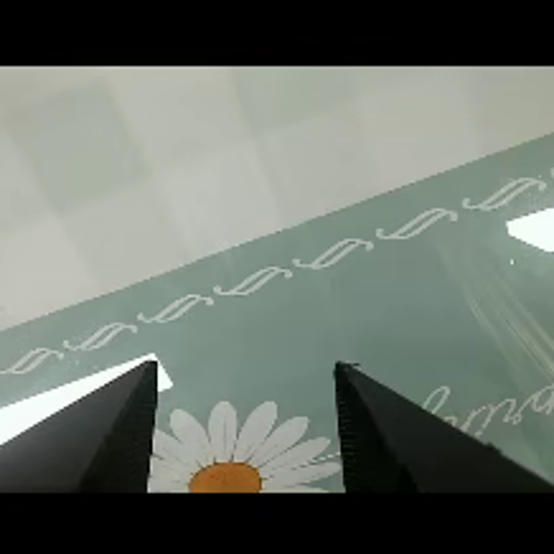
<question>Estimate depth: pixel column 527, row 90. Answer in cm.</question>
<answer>22.5 cm</answer>
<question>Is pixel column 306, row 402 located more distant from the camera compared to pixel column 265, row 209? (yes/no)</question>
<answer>yes</answer>
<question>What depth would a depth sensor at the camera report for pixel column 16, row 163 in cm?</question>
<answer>21.7 cm</answer>
